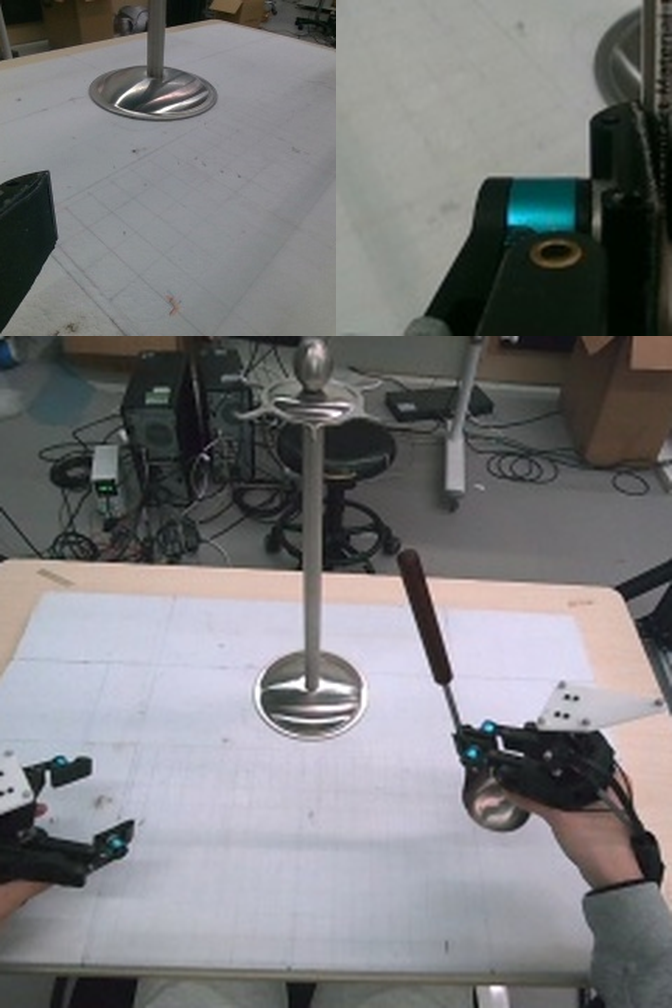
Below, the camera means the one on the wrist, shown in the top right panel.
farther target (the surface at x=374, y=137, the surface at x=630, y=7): The surface at x=630, y=7
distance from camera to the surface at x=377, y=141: 33.5 cm
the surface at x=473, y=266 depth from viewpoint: 7.9 cm
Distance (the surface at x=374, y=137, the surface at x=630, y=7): 18.1 cm
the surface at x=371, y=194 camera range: 30.9 cm
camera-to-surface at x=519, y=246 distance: 7.1 cm
